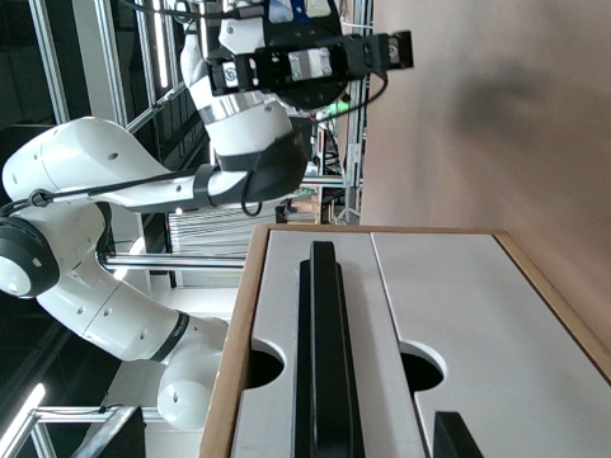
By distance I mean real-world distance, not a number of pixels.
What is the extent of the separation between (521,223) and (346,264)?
0.473ft

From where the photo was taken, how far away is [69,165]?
1.941 feet

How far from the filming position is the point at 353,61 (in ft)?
1.23

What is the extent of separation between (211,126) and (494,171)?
0.30m

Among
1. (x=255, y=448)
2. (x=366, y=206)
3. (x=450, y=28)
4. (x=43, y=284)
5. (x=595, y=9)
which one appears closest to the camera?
(x=255, y=448)

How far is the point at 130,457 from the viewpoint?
13.9cm

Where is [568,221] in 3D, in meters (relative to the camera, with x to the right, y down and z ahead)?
(0.166, -0.005, 0.302)

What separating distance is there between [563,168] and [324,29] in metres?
0.21

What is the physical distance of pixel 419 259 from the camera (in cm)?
34.8

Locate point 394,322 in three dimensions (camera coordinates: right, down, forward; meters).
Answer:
(0.052, 0.054, 0.281)

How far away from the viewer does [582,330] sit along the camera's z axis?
27.3 centimetres

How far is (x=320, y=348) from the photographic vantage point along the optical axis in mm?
214

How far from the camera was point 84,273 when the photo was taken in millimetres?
747

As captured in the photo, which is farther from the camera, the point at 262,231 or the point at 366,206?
the point at 366,206

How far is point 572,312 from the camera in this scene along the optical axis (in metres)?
0.29

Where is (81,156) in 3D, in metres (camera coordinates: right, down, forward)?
(-0.259, -0.084, 0.580)

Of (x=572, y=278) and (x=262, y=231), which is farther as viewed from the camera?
(x=262, y=231)

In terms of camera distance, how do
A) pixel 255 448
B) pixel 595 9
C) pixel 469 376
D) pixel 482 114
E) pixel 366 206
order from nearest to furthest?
pixel 255 448
pixel 469 376
pixel 595 9
pixel 482 114
pixel 366 206

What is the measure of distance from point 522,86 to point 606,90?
109 mm

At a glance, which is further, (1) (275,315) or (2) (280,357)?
(1) (275,315)

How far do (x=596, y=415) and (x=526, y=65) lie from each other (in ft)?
0.85

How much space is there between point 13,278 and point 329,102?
50.0cm

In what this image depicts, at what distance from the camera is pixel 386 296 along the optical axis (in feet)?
1.00
